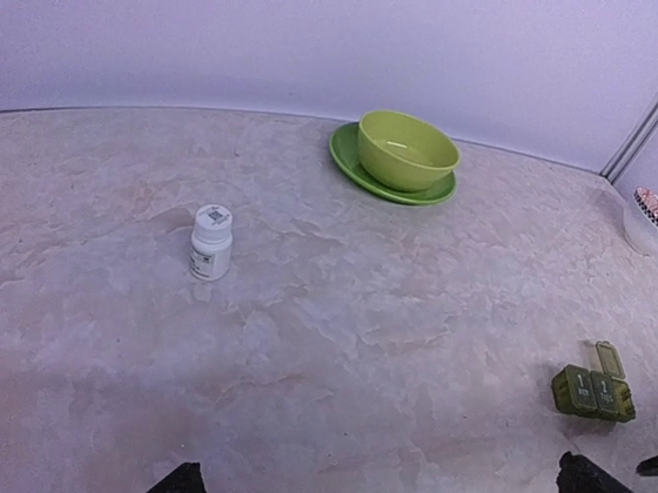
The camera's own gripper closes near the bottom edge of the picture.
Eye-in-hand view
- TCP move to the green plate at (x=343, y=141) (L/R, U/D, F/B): Left 36 mm, up 33 mm, forward 399 mm
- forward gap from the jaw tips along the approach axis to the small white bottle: 182 mm
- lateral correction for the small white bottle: Left 107 mm
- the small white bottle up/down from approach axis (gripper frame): Up 7 mm
